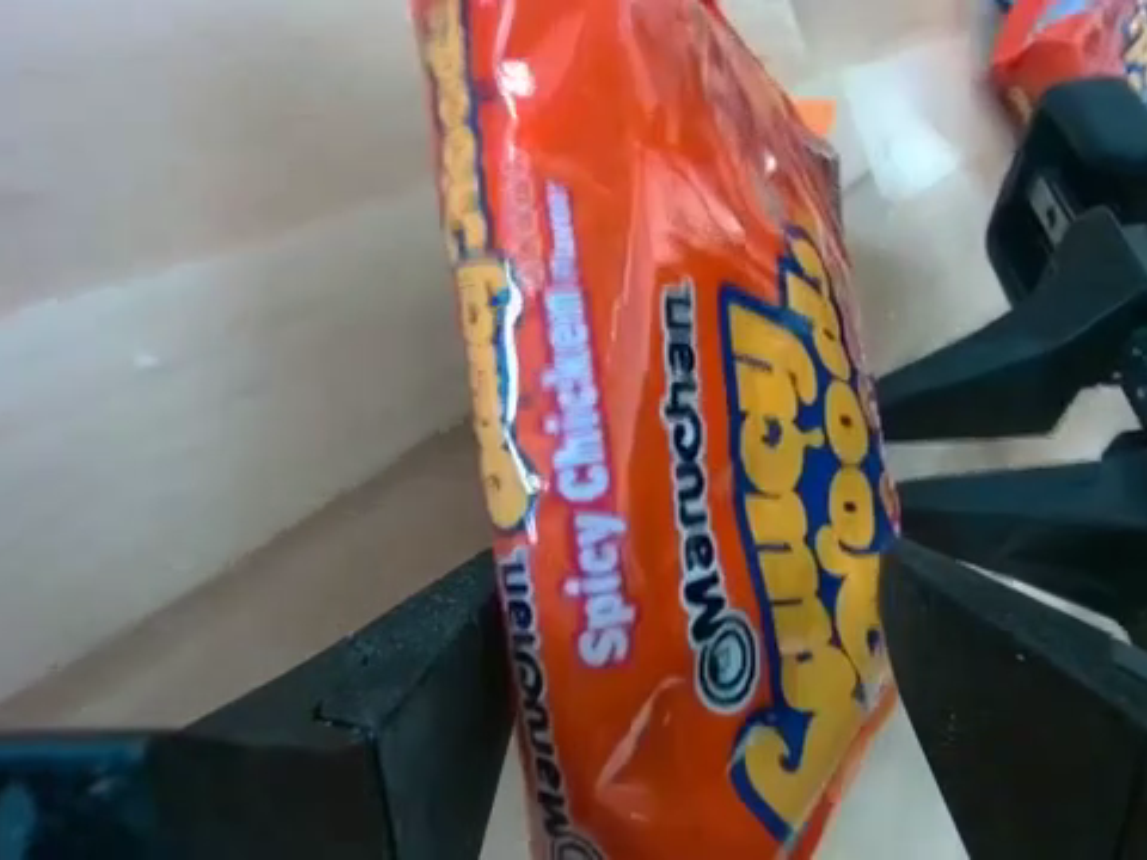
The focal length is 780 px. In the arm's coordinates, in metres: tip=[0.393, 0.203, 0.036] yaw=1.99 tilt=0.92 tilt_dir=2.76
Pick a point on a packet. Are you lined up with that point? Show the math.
Packet: pixel (687, 486)
Where the gripper would land if lowered straight down: (708, 572)
Offset right in the picture ≈ -0.018 m
Offset up in the picture ≈ 0.009 m
Picture right, in the arm's axes = (cos(yaw), sin(yaw)) = (cos(1.99), sin(1.99)) = (-0.407, 0.913)
Picture up, in the arm's axes = (-sin(yaw), cos(yaw)) = (-0.913, -0.407)
Move = offset right × picture right + offset up × picture up = -0.018 × (-0.407, 0.913) + 0.009 × (-0.913, -0.407) = (-0.001, -0.020) m
New position = tip + move = (0.393, 0.203) + (-0.001, -0.020) = (0.392, 0.183) m
Length of the move = √((-0.001)² + (-0.020)²) = 0.02002 m
Lined up (within 0.02 m)? 0.02002 ≥ 0.02, so no
